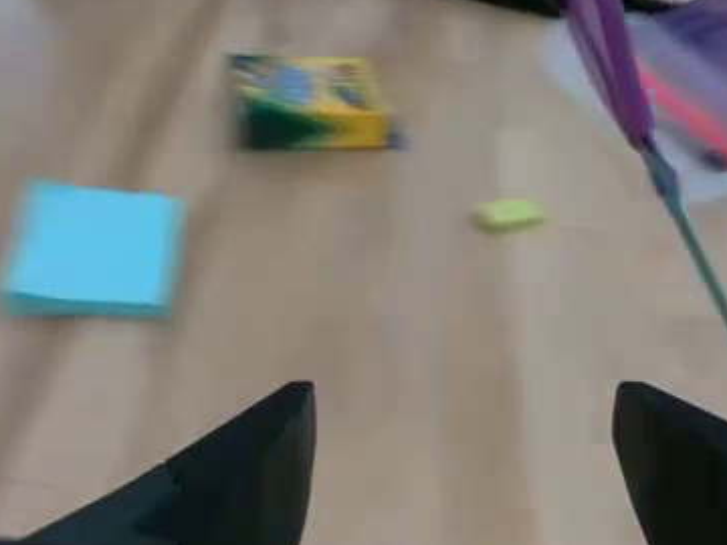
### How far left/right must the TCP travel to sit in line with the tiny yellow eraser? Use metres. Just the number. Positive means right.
+0.063

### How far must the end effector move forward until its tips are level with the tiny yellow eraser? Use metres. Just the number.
0.342

